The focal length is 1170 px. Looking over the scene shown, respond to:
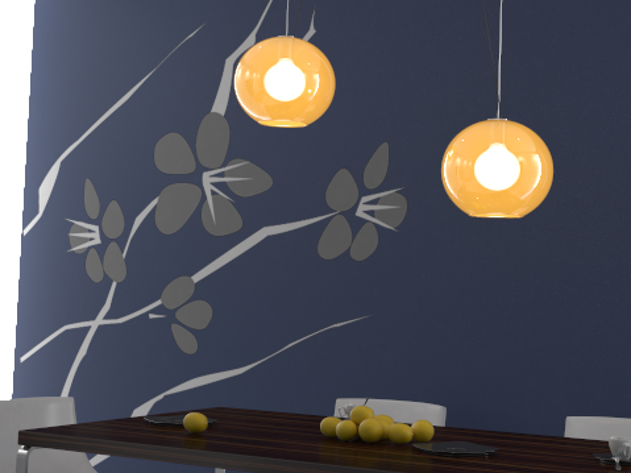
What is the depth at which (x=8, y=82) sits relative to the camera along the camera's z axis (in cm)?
716

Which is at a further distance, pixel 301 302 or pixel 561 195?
pixel 301 302

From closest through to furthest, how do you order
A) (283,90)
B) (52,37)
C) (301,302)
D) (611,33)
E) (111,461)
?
1. (283,90)
2. (611,33)
3. (301,302)
4. (111,461)
5. (52,37)

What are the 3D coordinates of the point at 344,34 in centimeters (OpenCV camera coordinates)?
(15, -101, 581)

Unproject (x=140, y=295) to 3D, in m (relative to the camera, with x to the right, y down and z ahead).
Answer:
(-0.94, 0.32, 6.37)

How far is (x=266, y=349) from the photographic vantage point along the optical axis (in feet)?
19.5

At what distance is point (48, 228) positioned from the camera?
6743mm

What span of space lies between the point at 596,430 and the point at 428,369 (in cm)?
103

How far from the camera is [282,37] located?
4.08 m

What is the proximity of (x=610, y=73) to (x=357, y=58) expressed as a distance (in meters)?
1.30

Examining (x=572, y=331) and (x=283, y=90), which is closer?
(x=283, y=90)

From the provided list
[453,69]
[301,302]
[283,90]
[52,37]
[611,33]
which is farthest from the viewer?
[52,37]

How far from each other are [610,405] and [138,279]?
105 inches

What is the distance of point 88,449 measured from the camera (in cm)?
377

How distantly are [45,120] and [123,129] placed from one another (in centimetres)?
58

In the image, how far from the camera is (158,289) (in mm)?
6310

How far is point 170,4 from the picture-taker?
639cm

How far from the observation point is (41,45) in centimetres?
686

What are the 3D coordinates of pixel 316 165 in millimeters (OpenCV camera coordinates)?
(8, -357, 5848)

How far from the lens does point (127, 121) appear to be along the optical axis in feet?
21.3

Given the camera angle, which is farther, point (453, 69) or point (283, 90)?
point (453, 69)

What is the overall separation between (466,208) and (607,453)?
90 centimetres

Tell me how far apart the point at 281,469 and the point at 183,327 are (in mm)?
2882
